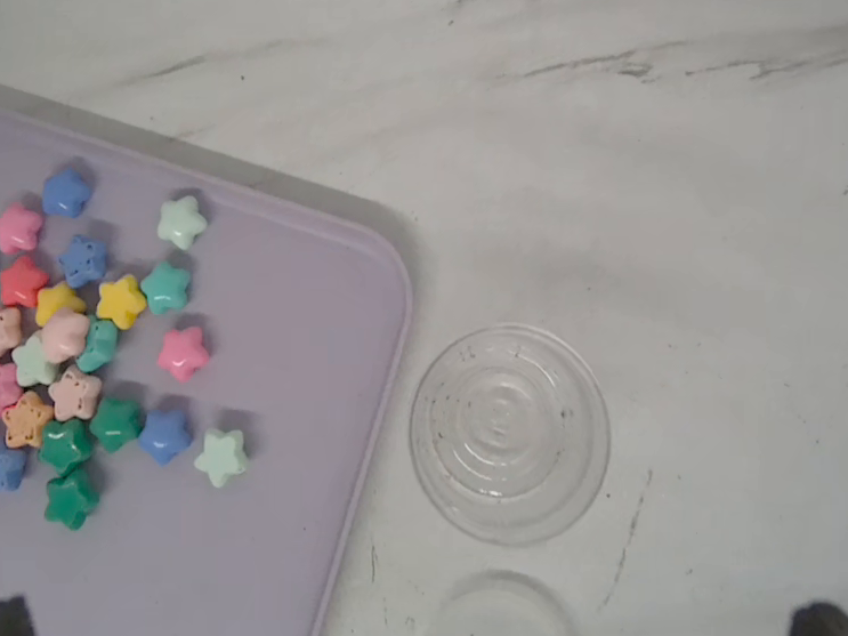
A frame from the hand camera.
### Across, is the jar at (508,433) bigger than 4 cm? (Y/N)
Y

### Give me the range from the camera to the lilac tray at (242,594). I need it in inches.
It's roughly 13.6 in from the lens.

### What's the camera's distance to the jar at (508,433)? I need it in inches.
That's 13.9 in.

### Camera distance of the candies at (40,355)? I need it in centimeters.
The camera is 36.1 cm from the candies at (40,355).

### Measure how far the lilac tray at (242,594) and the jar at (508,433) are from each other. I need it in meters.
That's roughly 0.137 m.

